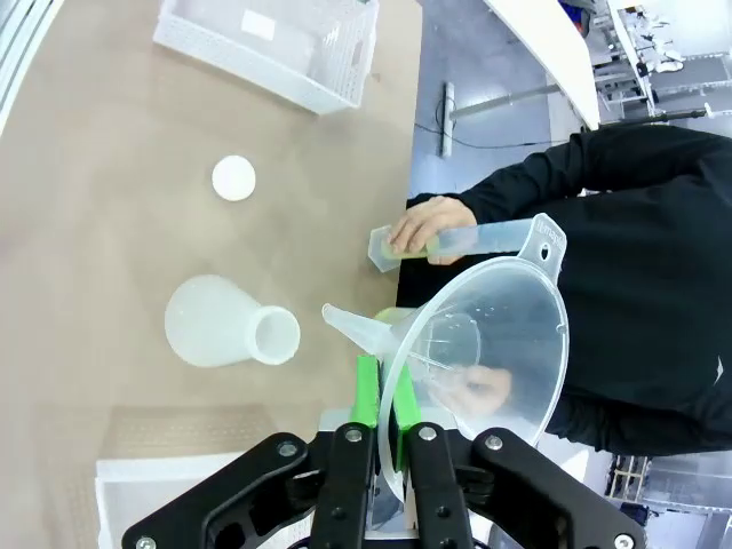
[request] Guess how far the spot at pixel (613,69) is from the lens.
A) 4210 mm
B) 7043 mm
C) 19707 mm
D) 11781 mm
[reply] A
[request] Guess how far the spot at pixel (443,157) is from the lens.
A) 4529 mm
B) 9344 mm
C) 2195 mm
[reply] C
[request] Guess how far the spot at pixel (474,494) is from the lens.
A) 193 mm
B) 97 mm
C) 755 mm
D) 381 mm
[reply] B
